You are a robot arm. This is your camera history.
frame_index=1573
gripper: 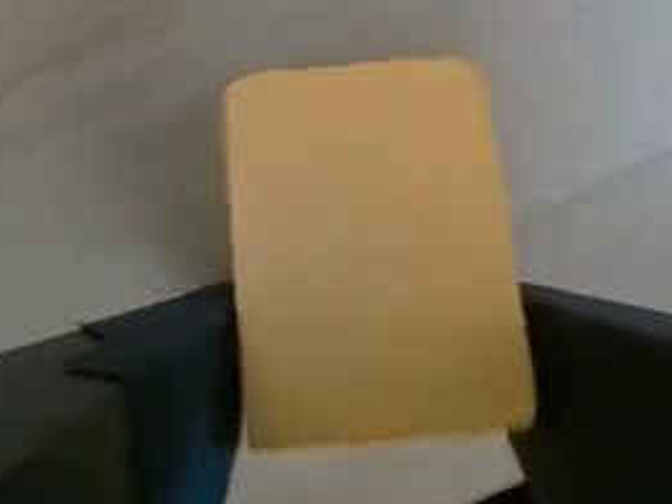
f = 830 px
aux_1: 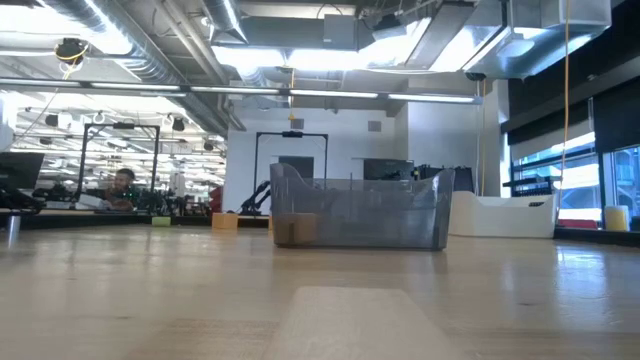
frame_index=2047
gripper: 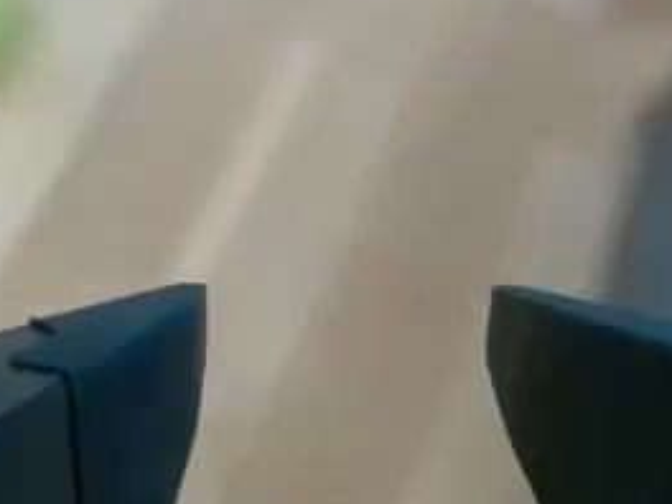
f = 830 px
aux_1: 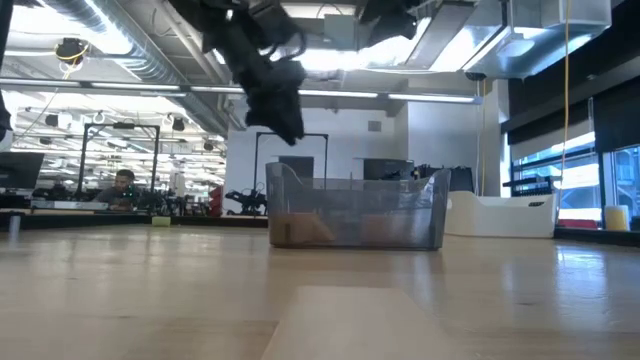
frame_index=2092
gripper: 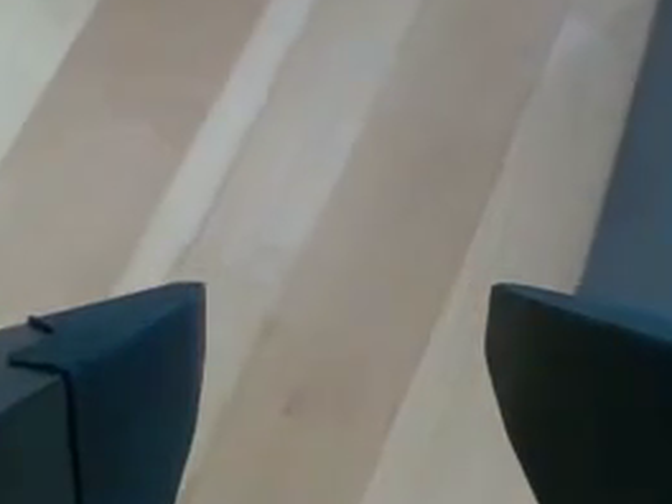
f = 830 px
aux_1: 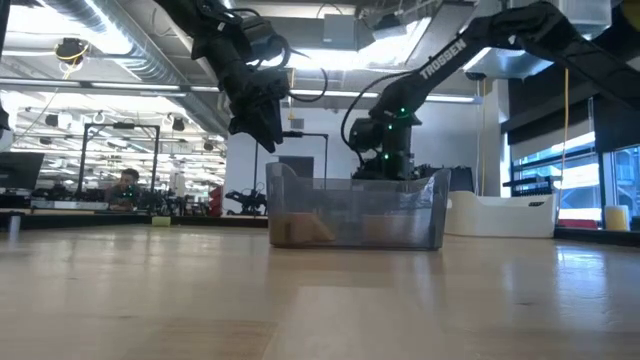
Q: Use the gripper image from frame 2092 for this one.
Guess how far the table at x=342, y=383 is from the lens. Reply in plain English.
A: Along the camera's viewing axis, the table at x=342, y=383 is 262 mm out.
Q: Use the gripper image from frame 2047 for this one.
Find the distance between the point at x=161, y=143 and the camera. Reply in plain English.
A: The photo places the point at x=161, y=143 at a depth of 274 mm.
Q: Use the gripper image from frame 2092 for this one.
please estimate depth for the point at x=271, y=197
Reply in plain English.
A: The camera sees the point at x=271, y=197 at a depth of 263 mm.
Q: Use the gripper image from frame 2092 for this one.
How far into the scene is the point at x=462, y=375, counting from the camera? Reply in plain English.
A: From the lens, the point at x=462, y=375 is about 273 mm away.
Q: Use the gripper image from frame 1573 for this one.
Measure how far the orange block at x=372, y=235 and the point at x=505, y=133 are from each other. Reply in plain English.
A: The estimated distance from the point at x=505, y=133 to the orange block at x=372, y=235 is 27 mm.
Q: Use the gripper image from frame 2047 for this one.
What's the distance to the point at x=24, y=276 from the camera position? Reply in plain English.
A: The range from the camera to the point at x=24, y=276 is 257 mm.
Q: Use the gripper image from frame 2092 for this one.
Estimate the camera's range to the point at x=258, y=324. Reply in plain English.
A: The photo places the point at x=258, y=324 at a depth of 257 mm.
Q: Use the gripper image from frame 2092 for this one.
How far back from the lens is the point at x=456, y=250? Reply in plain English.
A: Measured from the camera, the point at x=456, y=250 is 278 mm away.
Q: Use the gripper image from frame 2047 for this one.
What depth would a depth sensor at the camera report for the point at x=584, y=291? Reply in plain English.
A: Seen from the camera, the point at x=584, y=291 lies at a depth of 286 mm.
